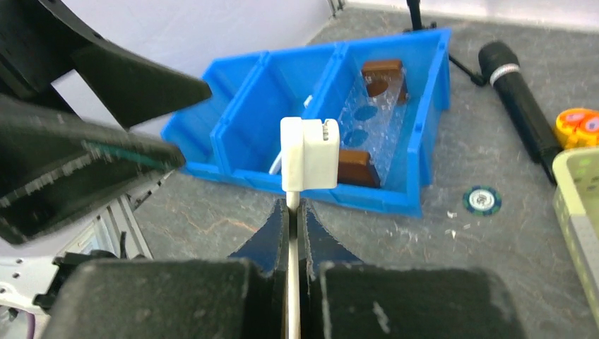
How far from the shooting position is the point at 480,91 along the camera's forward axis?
1.487ft

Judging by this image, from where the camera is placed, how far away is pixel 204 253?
498 millimetres

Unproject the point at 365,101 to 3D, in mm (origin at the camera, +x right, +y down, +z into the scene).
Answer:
(99, -101, 446)

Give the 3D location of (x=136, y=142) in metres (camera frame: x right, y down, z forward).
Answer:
(-0.073, -0.013, 0.138)

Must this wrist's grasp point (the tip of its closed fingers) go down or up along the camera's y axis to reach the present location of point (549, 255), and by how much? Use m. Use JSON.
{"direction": "down", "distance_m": 0.070}

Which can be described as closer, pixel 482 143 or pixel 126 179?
pixel 126 179

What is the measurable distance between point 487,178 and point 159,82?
14.92 inches

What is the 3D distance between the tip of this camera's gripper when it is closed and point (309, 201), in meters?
0.326

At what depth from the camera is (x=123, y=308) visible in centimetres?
3.1

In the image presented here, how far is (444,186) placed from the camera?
0.395m

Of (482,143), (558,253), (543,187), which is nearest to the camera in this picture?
(558,253)

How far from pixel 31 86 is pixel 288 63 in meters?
0.423

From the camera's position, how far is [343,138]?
0.419 metres

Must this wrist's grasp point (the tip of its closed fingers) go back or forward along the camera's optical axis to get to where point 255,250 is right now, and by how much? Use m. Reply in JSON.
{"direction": "back", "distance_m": 0.065}

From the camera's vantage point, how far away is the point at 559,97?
39.8 centimetres

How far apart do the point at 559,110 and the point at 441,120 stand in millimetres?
139

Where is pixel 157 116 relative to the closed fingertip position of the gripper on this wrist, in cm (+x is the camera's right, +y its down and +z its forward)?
(-10.4, -5.7, 7.9)

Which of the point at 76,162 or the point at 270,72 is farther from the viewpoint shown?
the point at 270,72

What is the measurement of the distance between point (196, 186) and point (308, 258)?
1.856 ft

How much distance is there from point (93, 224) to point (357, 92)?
0.633 meters

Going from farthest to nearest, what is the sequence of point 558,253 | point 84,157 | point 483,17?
point 483,17
point 558,253
point 84,157

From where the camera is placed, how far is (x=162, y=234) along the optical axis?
0.568 metres

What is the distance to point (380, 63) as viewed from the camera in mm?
456

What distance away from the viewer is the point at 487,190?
0.368 meters

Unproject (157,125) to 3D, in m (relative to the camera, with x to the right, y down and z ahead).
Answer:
(-0.314, -0.101, 0.681)

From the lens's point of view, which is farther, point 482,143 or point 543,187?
point 482,143
